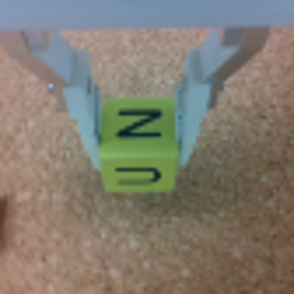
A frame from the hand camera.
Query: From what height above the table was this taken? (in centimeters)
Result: 20.1 cm.
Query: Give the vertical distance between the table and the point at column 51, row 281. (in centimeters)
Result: 0.0 cm.
